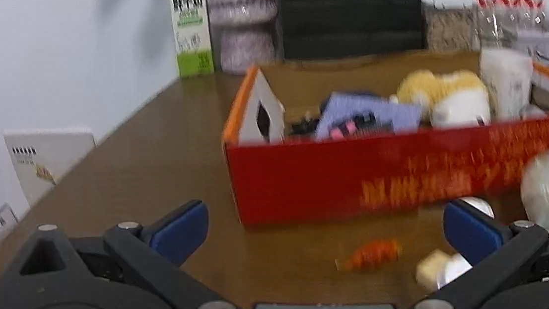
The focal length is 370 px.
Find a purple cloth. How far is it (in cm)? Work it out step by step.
Position in the image: (342, 107)
Edge pixels: (321, 116), (421, 107)
Span in pixels = sqrt((421 - 321)^2 + (116 - 107)^2) = 100 px
Physical span: about 10.4 cm
Depth = focal length * physical span / span in pixels = 370 * 10.4 / 100 = 38.5 cm
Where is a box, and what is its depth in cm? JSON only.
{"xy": [300, 178], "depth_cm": 24.6}
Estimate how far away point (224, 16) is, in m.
0.665
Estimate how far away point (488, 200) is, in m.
0.273
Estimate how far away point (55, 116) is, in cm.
87.7
